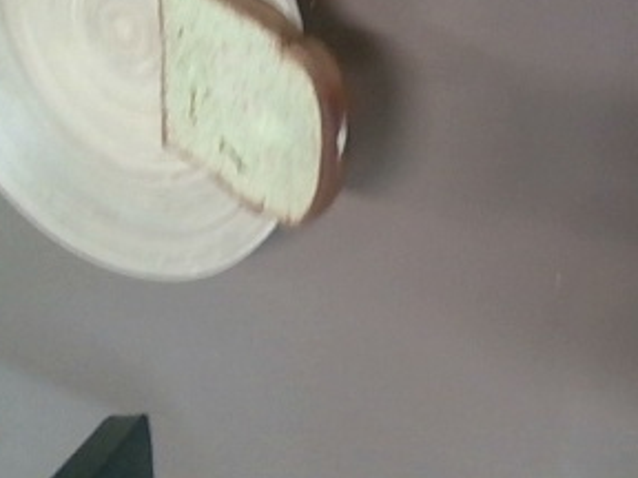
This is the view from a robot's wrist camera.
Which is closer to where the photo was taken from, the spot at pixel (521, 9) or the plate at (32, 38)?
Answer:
spot at pixel (521, 9)
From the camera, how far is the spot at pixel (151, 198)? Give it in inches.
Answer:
22.6
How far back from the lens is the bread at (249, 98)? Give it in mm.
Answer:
444
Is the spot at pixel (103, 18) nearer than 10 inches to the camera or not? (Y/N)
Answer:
N
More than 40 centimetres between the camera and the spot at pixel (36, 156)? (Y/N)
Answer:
Y
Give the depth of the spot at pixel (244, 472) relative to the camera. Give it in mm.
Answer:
703
